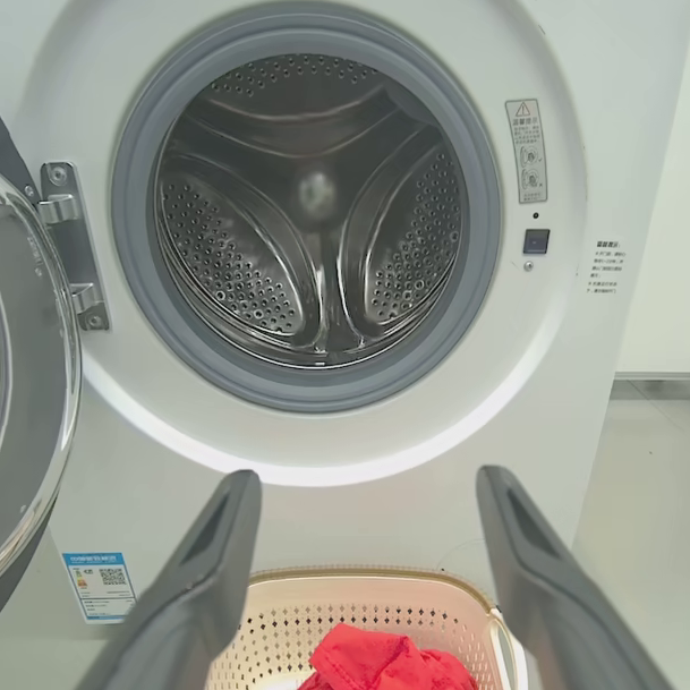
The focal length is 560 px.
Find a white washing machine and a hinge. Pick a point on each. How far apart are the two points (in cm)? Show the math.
White washing machine: at (365, 158), depth: about 48.1 cm
Hinge: at (64, 212), depth: about 41.2 cm
Difference across the image: about 23.9 cm
Depth difference = 48.1 - 41.2 = 6.9 cm
Total distance = sqrt(difference across the image^2 + depth difference^2) = sqrt(23.9^2 + 6.9^2) = 24.9 cm
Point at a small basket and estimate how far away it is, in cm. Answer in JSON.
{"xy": [426, 605], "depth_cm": 54.4}
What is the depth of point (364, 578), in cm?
54.2
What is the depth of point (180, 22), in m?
0.365
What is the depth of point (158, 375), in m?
0.494
